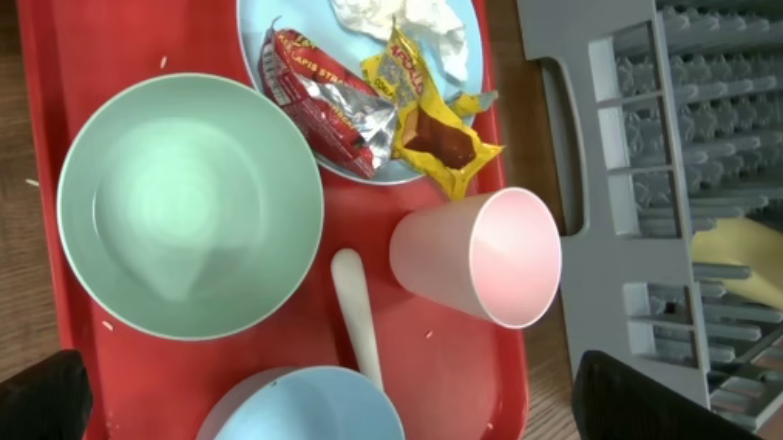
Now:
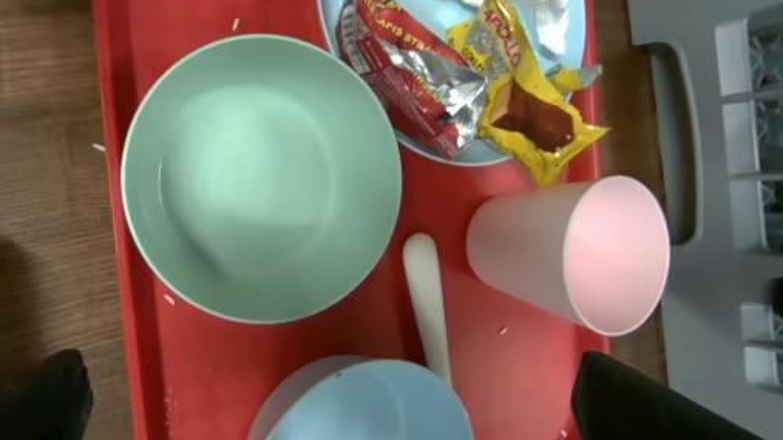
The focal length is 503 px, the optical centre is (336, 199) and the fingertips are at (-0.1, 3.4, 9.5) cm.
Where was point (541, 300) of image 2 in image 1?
[455, 302]
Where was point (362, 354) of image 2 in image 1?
[297, 364]
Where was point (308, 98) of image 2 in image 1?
[234, 129]
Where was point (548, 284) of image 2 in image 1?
[461, 287]
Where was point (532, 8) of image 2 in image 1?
[434, 41]
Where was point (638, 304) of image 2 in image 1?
[538, 299]
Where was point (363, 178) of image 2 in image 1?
[290, 200]
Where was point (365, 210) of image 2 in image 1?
[292, 230]
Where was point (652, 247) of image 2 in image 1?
[546, 248]
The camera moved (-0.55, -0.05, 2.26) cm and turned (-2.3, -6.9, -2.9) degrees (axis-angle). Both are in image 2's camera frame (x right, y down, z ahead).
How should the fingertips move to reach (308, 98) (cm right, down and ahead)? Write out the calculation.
Same point in image 1: (234, 129)
Lens distortion: small
Corrected for the turn = (234, 129) rotated by (2.3, 6.9, 2.9) degrees = (299, 106)
Shift in x = 299 − 308 = -9 px, too small to triangulate
Depth ≈ 24.1 cm
Right of the camera = (x − centre x) × depth / focal length = (308 − 336) × 24.1 / 503 = -1.3 cm
Down from the camera = (y − centre y) × depth / focal length = (98 − 199) × 24.1 / 503 = -4.8 cm
From the fingertips = (right, down, depth) − fingertips = (-1.3, -4.8, 24.1) − (-0.1, 3.4, 9.5) = (-1.2, -8.2, 14.6) cm
If I closed now, would that point be between the fingertips? no
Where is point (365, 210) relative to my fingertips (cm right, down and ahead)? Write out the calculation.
Same point in image 1: (292, 230)
Lens distortion: small
Corrected for the turn = (292, 230) rotated by (2.3, 6.9, 2.9) degrees = (352, 209)
Shift in x = 352 − 365 = -13 px
Pixels from centre = 352 − 336 = 16 px
Depth = (focal length × move right − pixels from centre × move ahead) / shift = (503 × (-0.55) − 16 × 2.26) / (-13) = (-276.65 − 36.16) / (-13) = -312.81 / (-13) = 24.1 cm
Right of the camera = (x − centre x) × depth / focal length = (365 − 336) × 24.1 / 503 = 1.4 cm
Down from the camera = (y − centre y) × depth / focal length = (210 − 199) × 24.1 / 503 = 0.5 cm
From the fingertips = (right, down, depth) − fingertips = (1.4, 0.5, 24.1) − (-0.1, 3.4, 9.5) = (1.5, -2.9, 14.6) cm
If I closed now, would that point be between the fingertips? no
